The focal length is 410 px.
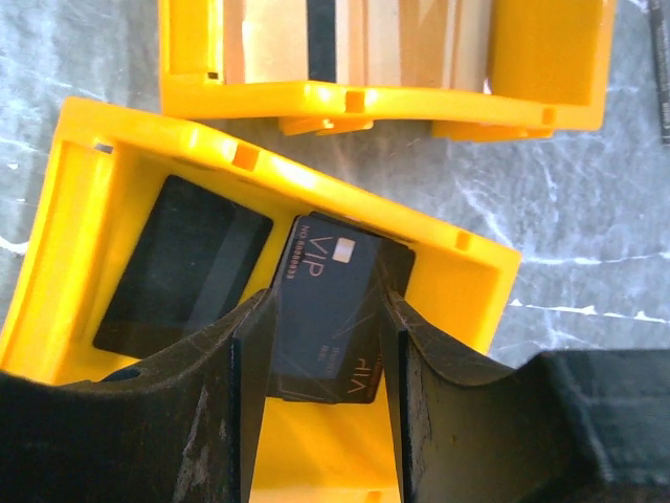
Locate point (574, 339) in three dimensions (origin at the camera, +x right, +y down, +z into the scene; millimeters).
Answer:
(186, 73, 329)

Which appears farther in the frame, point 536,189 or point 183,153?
point 536,189

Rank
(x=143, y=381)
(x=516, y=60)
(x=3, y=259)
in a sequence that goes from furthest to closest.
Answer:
(x=516, y=60), (x=3, y=259), (x=143, y=381)

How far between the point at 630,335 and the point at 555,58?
28.7 cm

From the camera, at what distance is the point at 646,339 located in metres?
0.37

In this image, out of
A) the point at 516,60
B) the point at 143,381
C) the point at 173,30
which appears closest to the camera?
the point at 143,381

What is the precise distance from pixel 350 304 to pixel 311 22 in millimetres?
129

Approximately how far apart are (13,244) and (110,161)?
0.07 m

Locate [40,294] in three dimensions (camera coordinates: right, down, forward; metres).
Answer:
(-0.104, 0.016, 0.139)

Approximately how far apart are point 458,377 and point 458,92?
11.3cm

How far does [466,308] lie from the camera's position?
18.2cm

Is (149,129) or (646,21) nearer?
(149,129)

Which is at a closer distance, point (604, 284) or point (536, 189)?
point (536, 189)

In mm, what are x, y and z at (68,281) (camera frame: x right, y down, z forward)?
(-92, 11, 137)

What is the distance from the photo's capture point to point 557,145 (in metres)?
0.28

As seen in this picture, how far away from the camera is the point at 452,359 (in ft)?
0.27

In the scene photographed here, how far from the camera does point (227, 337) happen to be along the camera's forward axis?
0.09 meters

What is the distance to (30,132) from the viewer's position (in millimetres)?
162

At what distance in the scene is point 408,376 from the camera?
0.322ft

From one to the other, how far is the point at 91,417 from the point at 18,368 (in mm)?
135

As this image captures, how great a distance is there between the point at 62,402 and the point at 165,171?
161mm

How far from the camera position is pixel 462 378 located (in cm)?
6.8

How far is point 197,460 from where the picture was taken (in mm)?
70
